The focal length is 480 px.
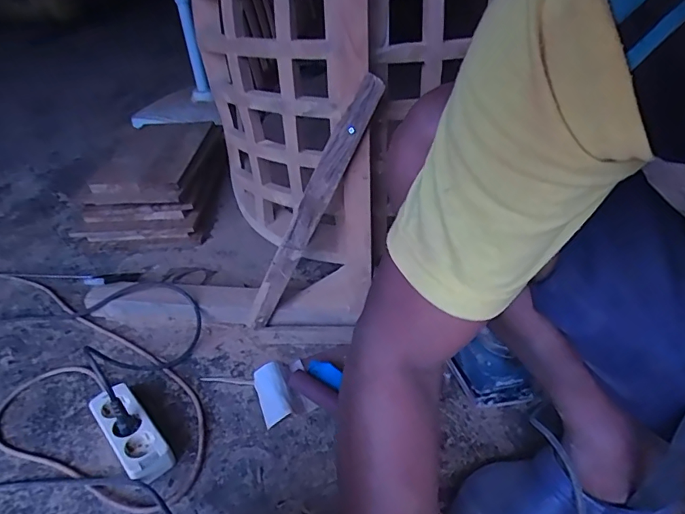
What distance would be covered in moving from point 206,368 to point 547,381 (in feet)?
1.698

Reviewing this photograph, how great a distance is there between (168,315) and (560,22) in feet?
2.527

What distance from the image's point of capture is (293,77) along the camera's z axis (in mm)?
640

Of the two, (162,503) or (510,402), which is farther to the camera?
(510,402)

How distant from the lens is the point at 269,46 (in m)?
0.632

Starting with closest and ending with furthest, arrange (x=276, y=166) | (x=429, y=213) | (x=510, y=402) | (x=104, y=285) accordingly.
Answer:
(x=429, y=213), (x=510, y=402), (x=276, y=166), (x=104, y=285)

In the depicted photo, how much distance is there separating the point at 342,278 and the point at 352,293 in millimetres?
29

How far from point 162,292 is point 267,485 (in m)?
0.394

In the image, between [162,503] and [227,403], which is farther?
[227,403]

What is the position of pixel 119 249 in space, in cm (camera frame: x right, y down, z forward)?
(-47.7, -1.7, 102.6)

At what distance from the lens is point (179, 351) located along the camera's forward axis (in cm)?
79.2

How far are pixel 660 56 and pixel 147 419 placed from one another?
2.244 ft

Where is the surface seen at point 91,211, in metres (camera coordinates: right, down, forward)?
(-0.541, -0.097, 1.032)

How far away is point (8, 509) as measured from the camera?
1.974ft

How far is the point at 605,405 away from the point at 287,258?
442 mm

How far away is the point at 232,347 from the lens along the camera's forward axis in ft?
2.602

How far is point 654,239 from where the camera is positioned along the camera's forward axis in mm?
381

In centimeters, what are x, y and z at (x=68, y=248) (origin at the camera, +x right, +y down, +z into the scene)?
(-59.1, -1.8, 103.4)

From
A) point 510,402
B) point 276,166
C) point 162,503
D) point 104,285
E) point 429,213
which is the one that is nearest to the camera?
point 429,213

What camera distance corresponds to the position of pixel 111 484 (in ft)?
2.002

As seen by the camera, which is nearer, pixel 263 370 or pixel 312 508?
pixel 312 508

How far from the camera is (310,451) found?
643 millimetres

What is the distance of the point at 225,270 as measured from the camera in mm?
957
